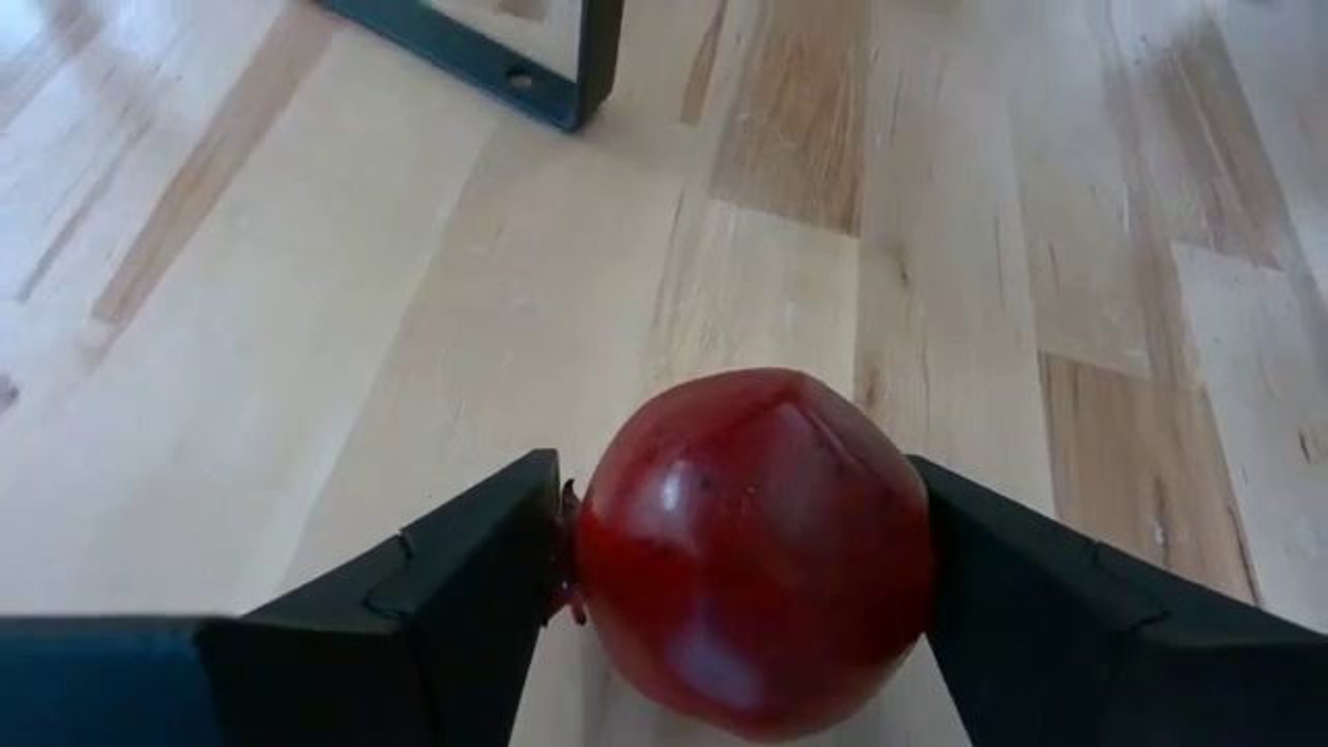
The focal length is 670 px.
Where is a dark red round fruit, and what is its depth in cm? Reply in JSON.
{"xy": [754, 536], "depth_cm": 7.3}
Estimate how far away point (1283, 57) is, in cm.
24.4
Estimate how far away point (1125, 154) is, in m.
0.199
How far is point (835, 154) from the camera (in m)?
0.175
